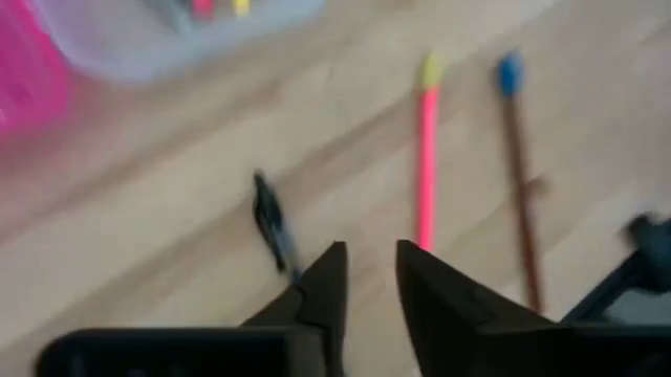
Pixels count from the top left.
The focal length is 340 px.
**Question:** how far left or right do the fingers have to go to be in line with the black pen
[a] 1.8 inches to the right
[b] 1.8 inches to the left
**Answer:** [b]

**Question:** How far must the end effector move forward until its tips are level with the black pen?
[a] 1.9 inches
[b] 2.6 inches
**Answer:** [b]

